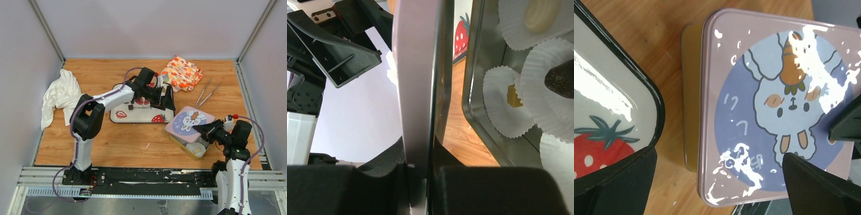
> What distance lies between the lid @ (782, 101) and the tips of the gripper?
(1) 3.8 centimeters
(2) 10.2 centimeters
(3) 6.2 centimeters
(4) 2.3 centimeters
(2) 10.2 centimeters
